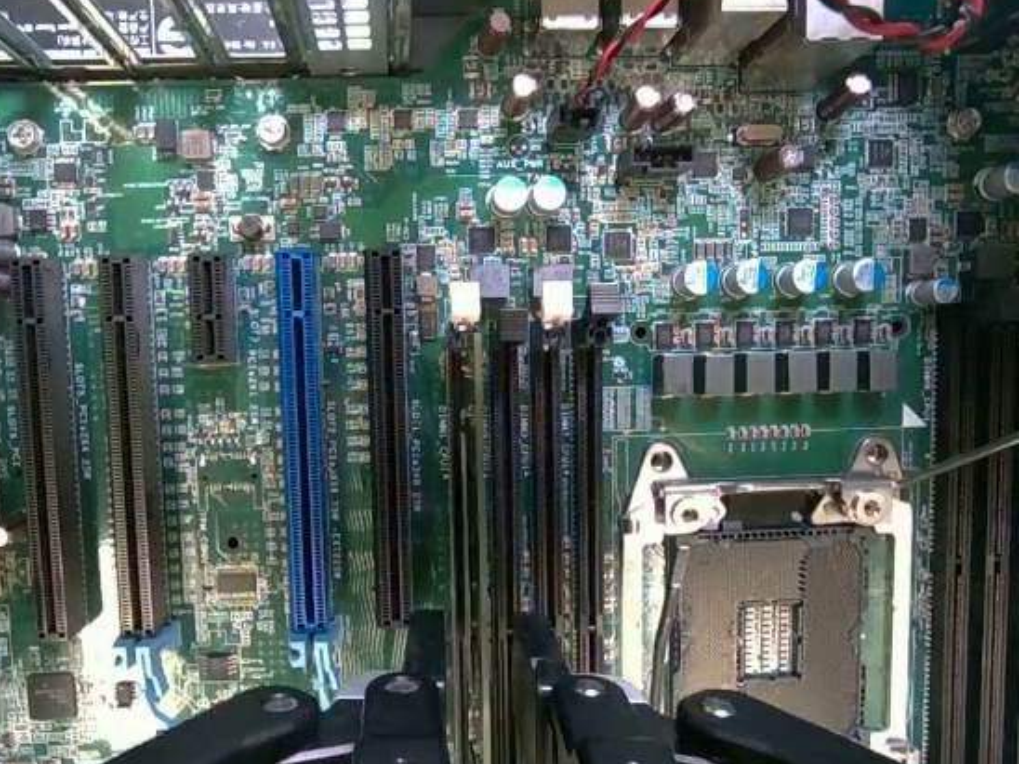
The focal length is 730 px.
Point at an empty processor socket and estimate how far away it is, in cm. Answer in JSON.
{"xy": [767, 618], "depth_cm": 18.8}
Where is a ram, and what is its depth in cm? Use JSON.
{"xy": [473, 534], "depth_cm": 18.3}
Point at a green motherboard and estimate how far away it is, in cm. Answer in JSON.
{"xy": [238, 460], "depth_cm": 18.2}
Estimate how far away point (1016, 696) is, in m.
0.19
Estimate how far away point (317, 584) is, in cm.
17.6
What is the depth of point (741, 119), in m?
0.18
